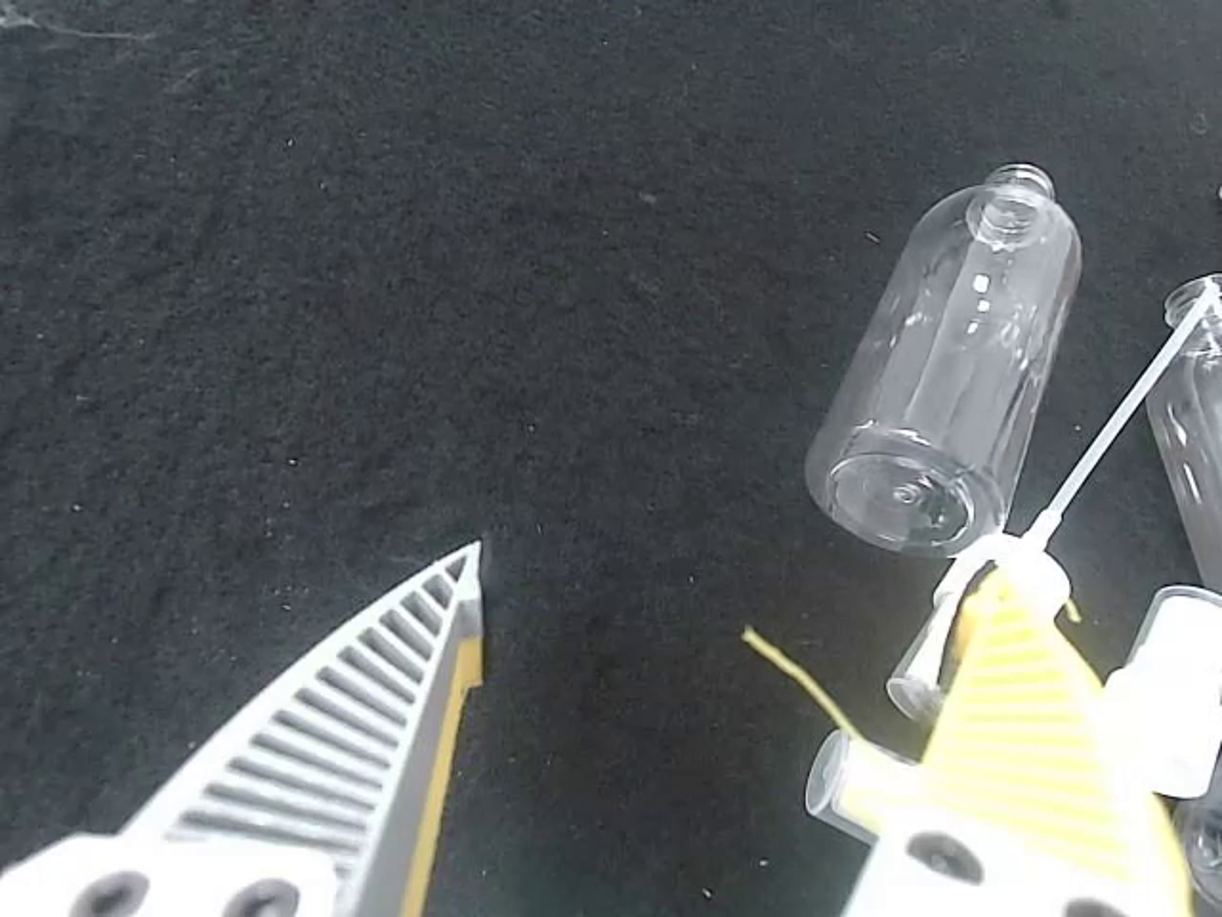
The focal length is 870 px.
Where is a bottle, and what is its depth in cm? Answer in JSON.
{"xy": [913, 459], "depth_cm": 17.1}
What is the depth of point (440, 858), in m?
0.156
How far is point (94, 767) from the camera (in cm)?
15.3
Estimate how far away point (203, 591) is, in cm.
17.0
